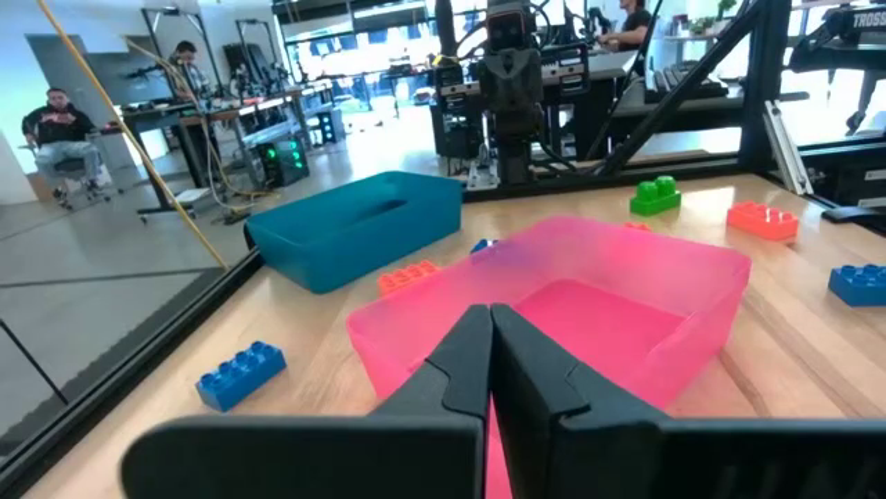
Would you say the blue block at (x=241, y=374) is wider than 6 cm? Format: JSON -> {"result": false}
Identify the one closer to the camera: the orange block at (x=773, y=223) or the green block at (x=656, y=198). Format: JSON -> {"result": "orange block"}
